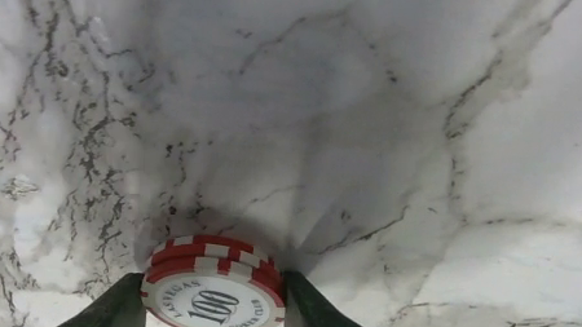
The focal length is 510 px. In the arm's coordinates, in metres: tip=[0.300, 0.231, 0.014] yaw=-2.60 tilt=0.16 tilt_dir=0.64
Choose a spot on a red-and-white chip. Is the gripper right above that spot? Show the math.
Red-and-white chip: at (211, 297)
Going straight down, the gripper lands at: (215, 284)
Gap right in the image: about 0.001 m
Gap up in the image: about 0.009 m, ignoring height (the point only appears below the landing spot because of the viewpoint)
Image right, in the arm's axes = (cos(yaw), sin(yaw)) = (cos(-2.60), sin(-2.60)) = (-0.857, -0.516)
Image up, in the arm's axes = (-sin(yaw), cos(yaw)) = (0.516, -0.857)
Move = gap right * image right + gap up * image up = 0.001 * (-0.857, -0.516) + 0.009 * (0.516, -0.857) = (0.004, -0.008) m
New position = tip + move = (0.300, 0.231) + (0.004, -0.008) = (0.304, 0.223) m
Length of the move = sqrt(0.004^2 + (-0.008)^2) = 0.009 m
Lined up (within 0.02 m)? 0.009 < 0.02, so yes
